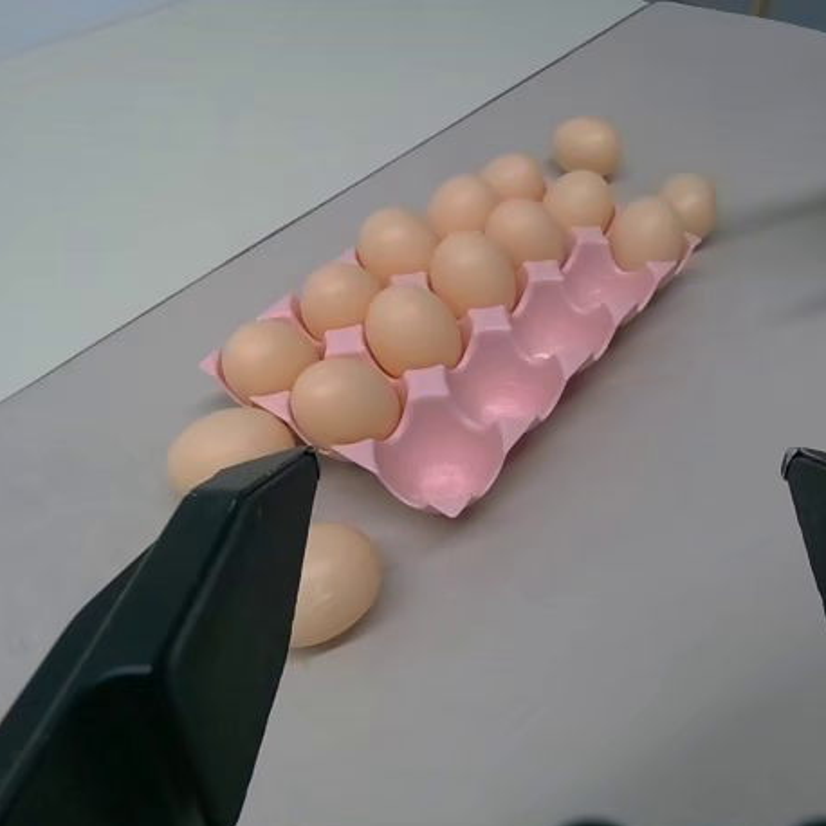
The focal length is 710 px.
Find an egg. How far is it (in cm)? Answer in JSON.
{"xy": [229, 437], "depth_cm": 26.6}
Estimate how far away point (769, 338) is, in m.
0.358
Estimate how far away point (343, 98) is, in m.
0.542
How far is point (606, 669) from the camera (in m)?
0.238
